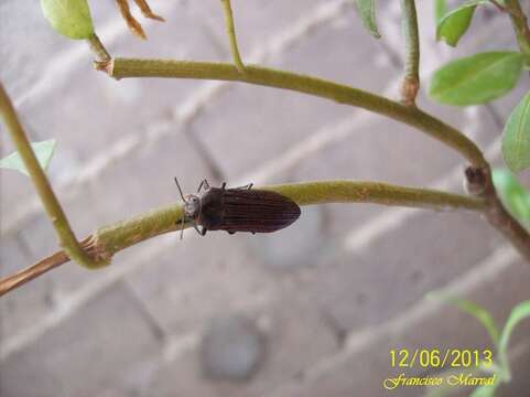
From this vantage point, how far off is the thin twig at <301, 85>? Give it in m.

0.172 m.

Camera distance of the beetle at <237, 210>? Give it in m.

0.213 m.

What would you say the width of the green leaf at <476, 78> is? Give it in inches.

0.4 in.

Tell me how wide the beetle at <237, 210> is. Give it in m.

0.010 m.

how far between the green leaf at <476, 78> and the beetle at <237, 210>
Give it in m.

0.061 m.

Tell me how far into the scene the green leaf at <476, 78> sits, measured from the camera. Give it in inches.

7.8 in.

